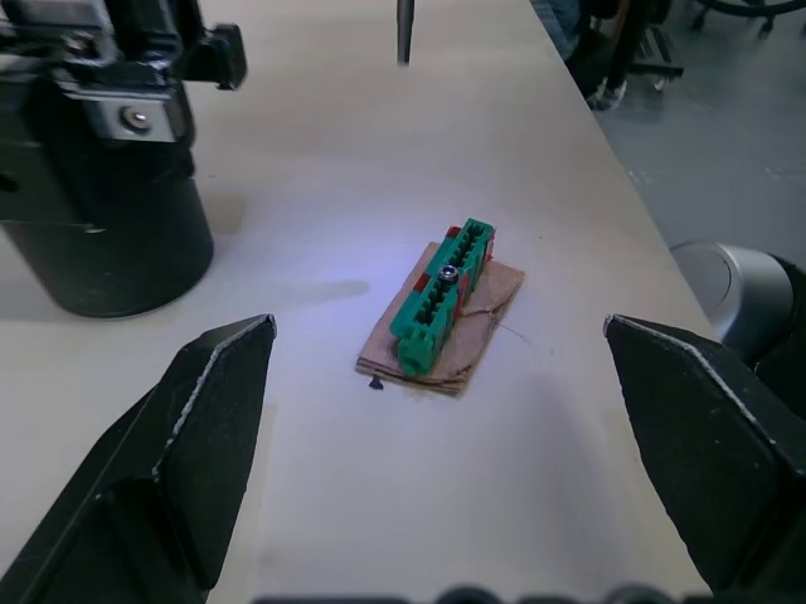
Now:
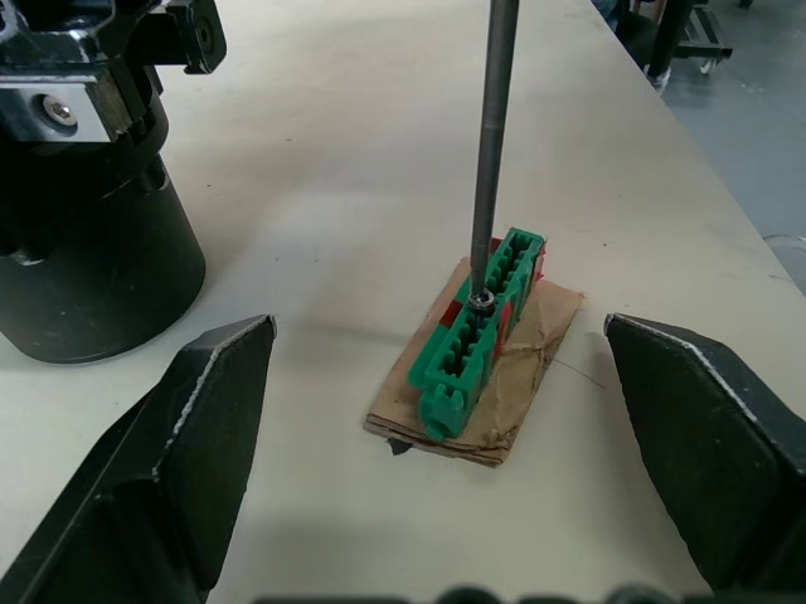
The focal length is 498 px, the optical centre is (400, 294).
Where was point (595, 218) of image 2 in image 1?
[538, 212]
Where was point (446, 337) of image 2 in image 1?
[418, 299]
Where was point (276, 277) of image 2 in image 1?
[275, 254]
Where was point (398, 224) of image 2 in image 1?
[377, 213]
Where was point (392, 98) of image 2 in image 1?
[370, 106]
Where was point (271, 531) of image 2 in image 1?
[281, 441]
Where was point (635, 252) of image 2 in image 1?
[569, 239]
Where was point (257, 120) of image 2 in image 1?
[250, 121]
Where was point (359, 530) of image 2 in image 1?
[350, 439]
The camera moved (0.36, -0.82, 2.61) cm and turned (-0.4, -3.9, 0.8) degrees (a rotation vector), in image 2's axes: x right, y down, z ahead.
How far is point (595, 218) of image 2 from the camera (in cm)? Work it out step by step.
Same point in image 1: (538, 212)
Lens distortion: small
Corrected for the turn = (538, 212) rotated by (0.4, 3.9, -0.8) degrees = (574, 204)
Parallax in x = 574 - 595 = -21 px
Pixels from centre = 574 - 400 = 174 px
Depth = (focal length · move right - pixels from centre · move ahead) / parallax = (498 · 0.36 - 174 · 2.61) / (-21) = (179.28 - 454.14) / (-21) = -274.86 / (-21) = 13.1 cm
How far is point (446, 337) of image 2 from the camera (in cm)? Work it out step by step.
Same point in image 1: (418, 299)
Lens distortion: small
Corrected for the turn = (418, 299) rotated by (0.4, 3.9, -0.8) degrees = (452, 295)
Parallax in y = 295 - 337 = -42 px
Pixels from centre = 295 - 294 = 1 px
Depth = (focal length · move down - pixels from centre · move ahead) / parallax = (498 · (-0.82) - 1 · 2.61) / (-42) = (-408.36 - 2.61) / (-42) = -410.97 / (-42) = 9.8 cm
